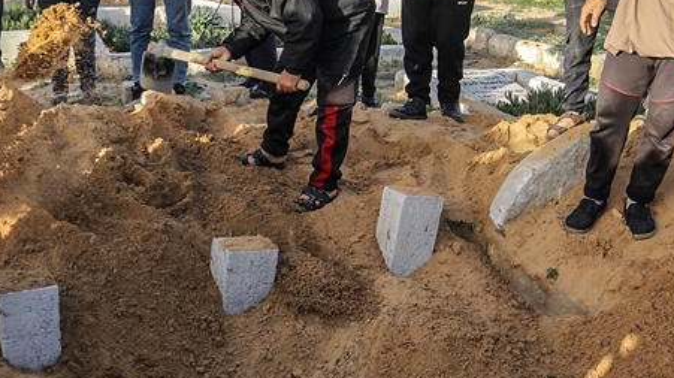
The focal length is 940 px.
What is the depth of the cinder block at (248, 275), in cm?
411.7
